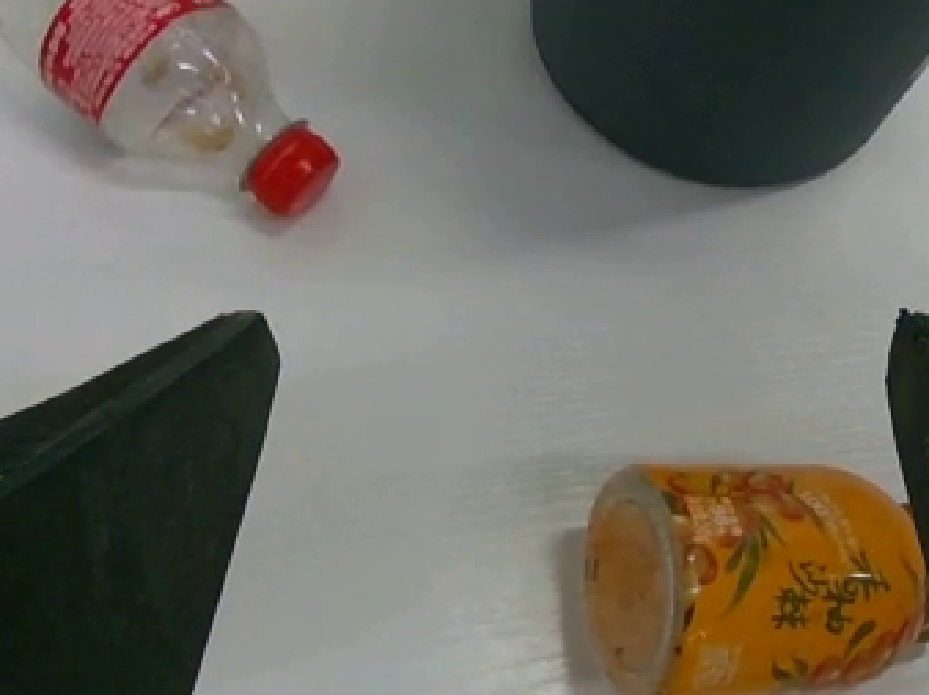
Which of the two gets the smaller horizontal pixel coordinate, the red cap at (292, 171) or the orange bottle at (737, 583)?
[1] the orange bottle
[2] the red cap
[2] the red cap
Sharing only one half of the picture, left or right, which half would mostly show the red cap at (292, 171)?
[1] right
[2] left
[2] left
If the orange bottle at (737, 583) were slid straight up to the top edge of the photo, would it still be in the right half?
[1] yes
[2] no
[1] yes
If a scanner read this picture from top to bottom, which of the red cap at (292, 171) or the orange bottle at (737, 583) would get scanned last?
[1] the orange bottle
[2] the red cap
[1] the orange bottle
